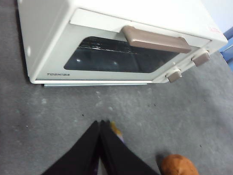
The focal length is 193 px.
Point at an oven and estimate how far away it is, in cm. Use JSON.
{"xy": [118, 32], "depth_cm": 26.6}
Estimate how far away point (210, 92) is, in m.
0.69
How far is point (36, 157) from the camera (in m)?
0.30
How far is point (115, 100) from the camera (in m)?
0.45
